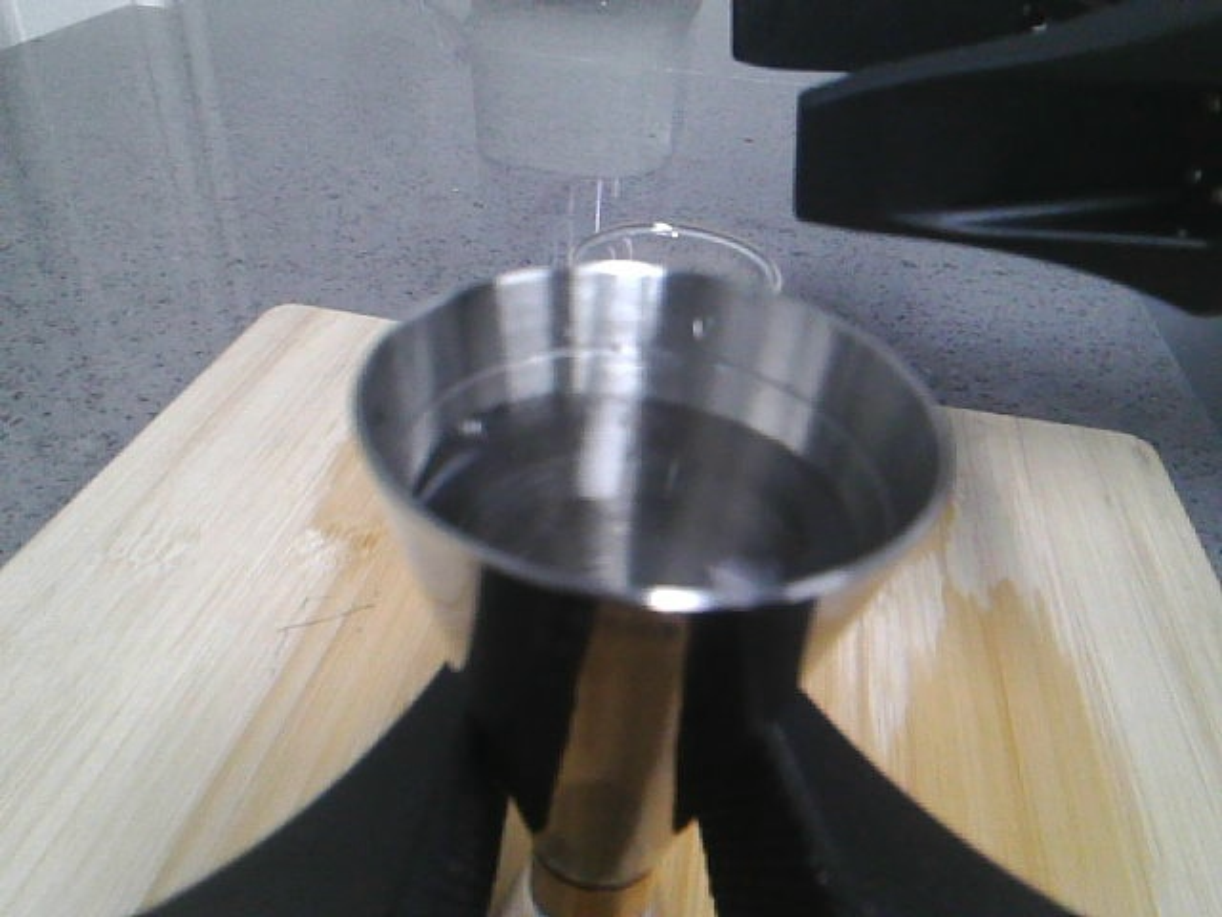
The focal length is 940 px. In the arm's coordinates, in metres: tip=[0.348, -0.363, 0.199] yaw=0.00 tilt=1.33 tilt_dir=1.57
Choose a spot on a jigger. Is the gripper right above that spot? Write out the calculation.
Jigger: pixel (646, 469)
Where the gripper would land: (608, 688)
Error right in the image ≈ 0.002 m
Error up in the image ≈ 0.001 m
Image right, in the arm's axes = (cos(yaw), sin(yaw)) = (cos(0.00), sin(0.00)) = (1.000, 0.000)
Image up, in the arm's axes = (-sin(yaw), cos(yaw)) = (0.000, 1.000)
Move = error right · image right + error up · image up = 0.002 · (1.000, 0.000) + 0.001 · (0.000, 1.000) = (0.002, 0.001) m
Target = tip + move = (0.348, -0.363) + (0.002, 0.001) = (0.350, -0.362) m
Distance to move = √(0.002² + 0.001²) = 0.002 m
Lined up (within 0.02 m)? 0.002 < 0.02, so yes
